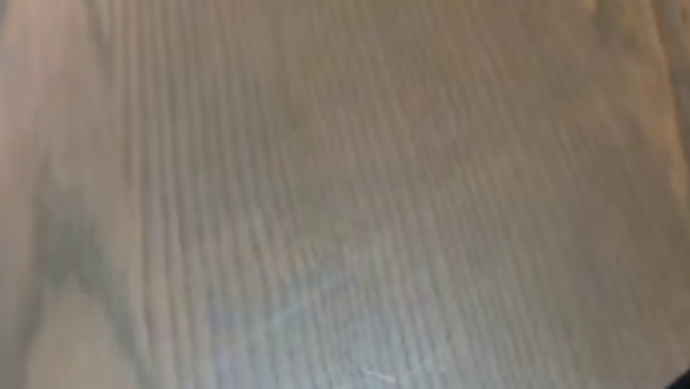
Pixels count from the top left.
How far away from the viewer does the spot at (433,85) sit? About 274 millimetres
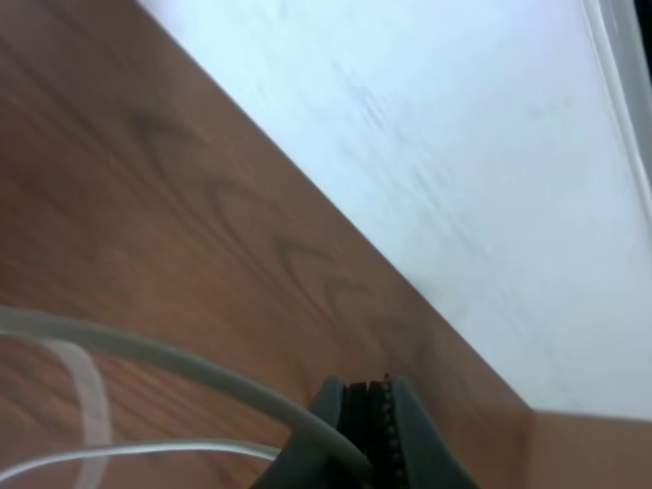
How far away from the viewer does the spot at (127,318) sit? About 395 millimetres
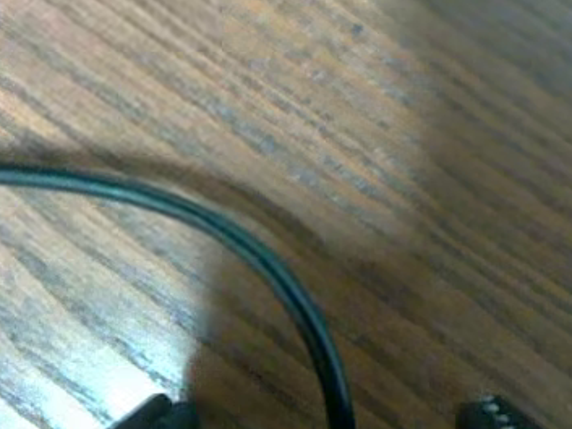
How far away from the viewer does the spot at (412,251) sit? About 103 millimetres
